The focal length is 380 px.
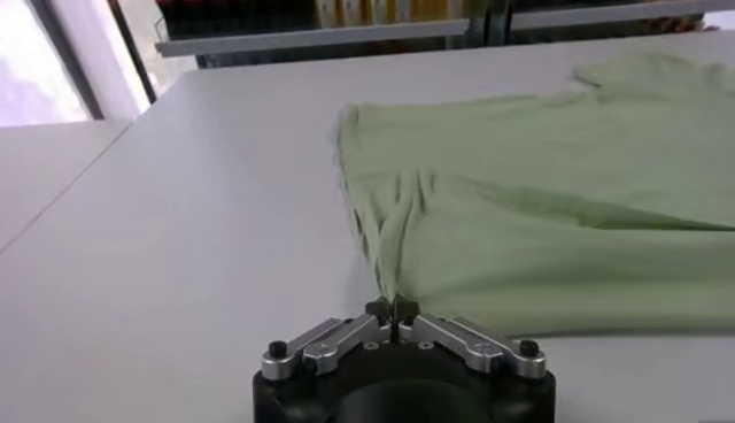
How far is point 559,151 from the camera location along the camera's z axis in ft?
1.393

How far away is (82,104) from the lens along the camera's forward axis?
1.807 metres

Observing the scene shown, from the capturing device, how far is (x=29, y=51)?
162.8cm

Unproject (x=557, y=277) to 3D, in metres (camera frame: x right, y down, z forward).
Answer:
(0.136, 0.045, 0.274)

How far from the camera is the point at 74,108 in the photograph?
5.985 ft

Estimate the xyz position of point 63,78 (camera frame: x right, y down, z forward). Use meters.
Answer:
(-1.426, -0.631, 1.731)

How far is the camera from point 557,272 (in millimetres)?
274

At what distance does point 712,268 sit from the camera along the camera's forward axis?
26.9 centimetres

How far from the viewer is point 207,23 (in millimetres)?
1022

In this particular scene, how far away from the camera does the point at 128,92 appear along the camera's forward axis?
1.801m

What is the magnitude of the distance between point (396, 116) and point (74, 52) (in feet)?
5.906

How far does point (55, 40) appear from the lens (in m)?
1.585

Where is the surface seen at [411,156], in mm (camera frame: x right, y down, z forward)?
(52, -74, 484)
